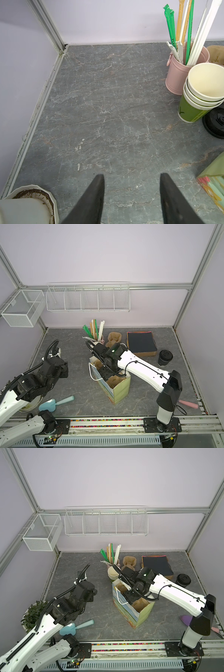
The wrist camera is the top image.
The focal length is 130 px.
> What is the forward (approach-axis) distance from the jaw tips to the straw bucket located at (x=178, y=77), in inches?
Estimated 12 in.
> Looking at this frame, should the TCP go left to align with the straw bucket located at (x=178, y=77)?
No
